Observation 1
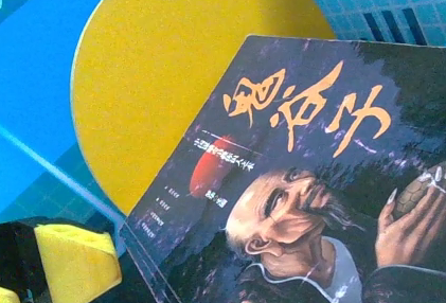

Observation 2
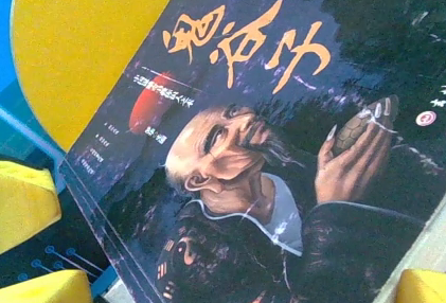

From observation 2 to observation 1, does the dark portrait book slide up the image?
No
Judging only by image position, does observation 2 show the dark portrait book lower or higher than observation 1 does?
Higher
